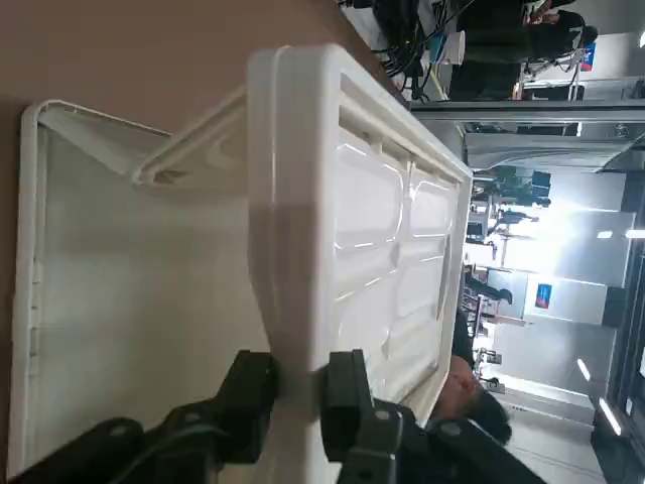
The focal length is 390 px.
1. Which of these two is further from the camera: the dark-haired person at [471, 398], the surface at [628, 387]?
The surface at [628, 387].
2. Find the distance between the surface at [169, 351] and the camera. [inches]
14.8 in.
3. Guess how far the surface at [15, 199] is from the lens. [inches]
9.7 in.
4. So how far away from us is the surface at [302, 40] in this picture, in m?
0.533 m.
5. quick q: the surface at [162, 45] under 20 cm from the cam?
No.
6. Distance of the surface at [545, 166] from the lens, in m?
6.853 m.
